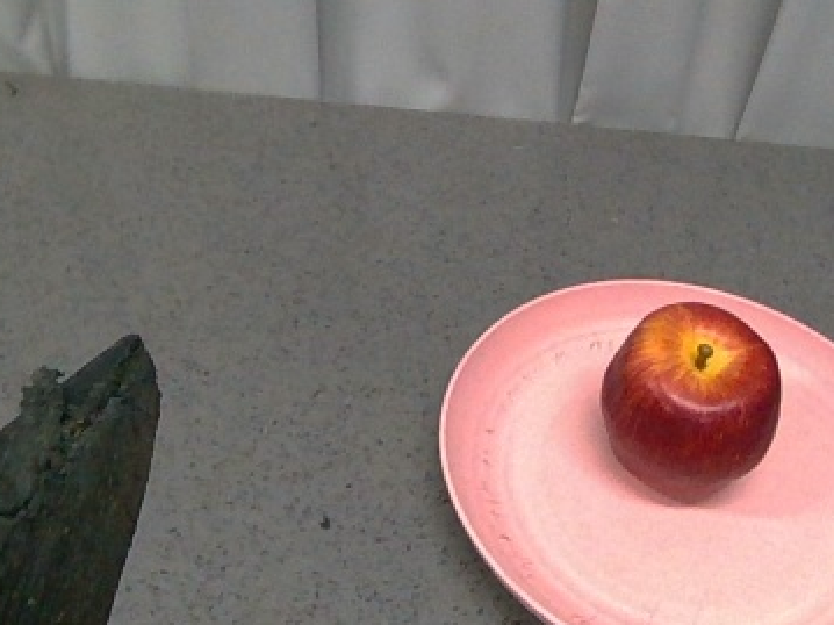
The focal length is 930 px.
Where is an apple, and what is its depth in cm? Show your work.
Pixel: (693, 375)
Opposite edges: (639, 480), (745, 321)
Span in the image = √((745 - 639)² + (480 - 321)²) = 191 px
Real span ≈ 8.5 cm
Distance = focal length × real span / span in the image = 930 × 8.5 / 191 = 41.4 cm
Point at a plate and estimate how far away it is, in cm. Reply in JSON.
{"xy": [797, 579], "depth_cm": 39.5}
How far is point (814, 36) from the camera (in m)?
0.66
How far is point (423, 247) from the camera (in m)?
0.59
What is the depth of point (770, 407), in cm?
39.5
